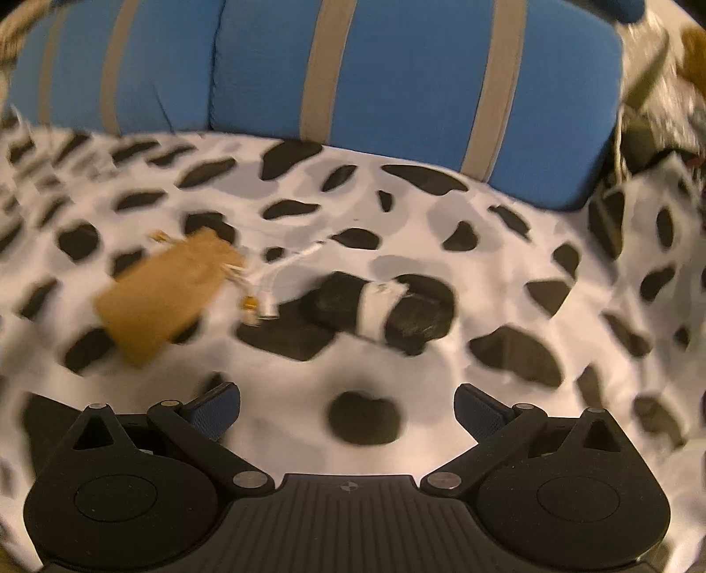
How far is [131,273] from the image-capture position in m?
0.227

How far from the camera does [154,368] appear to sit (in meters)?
0.207

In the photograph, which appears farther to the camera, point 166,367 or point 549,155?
point 549,155

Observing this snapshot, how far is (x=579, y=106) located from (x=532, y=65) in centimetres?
8.1

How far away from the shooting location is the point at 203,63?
366mm

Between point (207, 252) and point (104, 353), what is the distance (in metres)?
0.123

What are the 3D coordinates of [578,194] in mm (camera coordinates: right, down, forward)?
(318, -156, 358)

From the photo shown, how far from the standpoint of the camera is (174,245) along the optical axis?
0.864 ft

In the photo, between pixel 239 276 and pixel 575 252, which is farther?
pixel 575 252

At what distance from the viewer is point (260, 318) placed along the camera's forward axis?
0.806ft

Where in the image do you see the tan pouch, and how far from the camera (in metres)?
(166, 298), 0.226 metres

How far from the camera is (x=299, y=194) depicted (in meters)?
0.359

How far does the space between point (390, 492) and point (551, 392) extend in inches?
8.69

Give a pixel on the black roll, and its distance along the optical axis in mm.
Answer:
(382, 311), 220 mm

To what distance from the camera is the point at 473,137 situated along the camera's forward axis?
1.159 ft

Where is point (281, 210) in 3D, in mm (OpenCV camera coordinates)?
(-72, -104, 342)

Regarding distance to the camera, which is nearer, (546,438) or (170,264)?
(546,438)

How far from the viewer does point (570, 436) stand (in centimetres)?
6.5

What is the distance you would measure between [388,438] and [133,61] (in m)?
0.618
